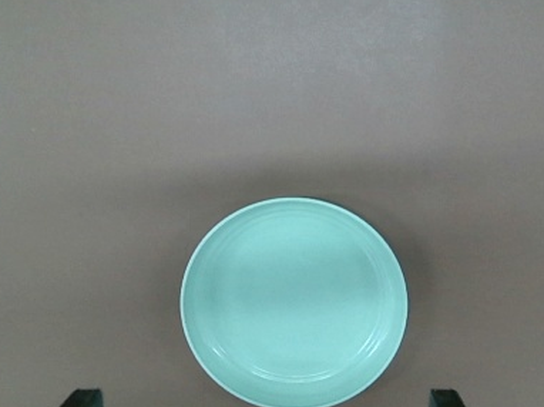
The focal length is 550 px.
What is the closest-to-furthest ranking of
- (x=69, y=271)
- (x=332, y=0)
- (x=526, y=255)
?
1. (x=332, y=0)
2. (x=526, y=255)
3. (x=69, y=271)

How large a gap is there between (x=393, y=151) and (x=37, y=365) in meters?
0.386

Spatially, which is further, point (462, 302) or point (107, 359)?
point (107, 359)

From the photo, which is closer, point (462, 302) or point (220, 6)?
point (220, 6)

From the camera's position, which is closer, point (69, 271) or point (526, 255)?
point (526, 255)

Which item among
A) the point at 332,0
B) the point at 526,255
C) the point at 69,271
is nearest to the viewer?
the point at 332,0

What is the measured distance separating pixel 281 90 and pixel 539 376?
35.4cm

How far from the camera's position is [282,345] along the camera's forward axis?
19.95 inches

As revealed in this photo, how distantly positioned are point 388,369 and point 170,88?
32.1 cm

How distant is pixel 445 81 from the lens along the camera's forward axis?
457mm

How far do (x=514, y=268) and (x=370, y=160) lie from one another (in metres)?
0.163

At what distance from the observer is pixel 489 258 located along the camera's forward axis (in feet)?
1.588

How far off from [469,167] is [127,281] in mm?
322

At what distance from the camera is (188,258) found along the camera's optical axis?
503 mm

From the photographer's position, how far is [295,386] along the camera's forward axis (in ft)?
1.661

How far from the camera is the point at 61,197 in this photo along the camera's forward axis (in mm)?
500

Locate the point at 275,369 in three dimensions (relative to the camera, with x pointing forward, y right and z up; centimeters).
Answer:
(51.0, 0.4, -15.2)

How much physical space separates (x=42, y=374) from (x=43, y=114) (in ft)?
0.804

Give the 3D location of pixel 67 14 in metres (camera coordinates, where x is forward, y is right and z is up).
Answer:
(0.469, -0.171, 0.159)

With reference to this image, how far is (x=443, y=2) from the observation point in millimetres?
445

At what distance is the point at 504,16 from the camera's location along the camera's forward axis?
1.455ft

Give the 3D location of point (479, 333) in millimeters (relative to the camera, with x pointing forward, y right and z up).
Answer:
(498, 190, -120)

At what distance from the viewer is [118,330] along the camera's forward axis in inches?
20.51
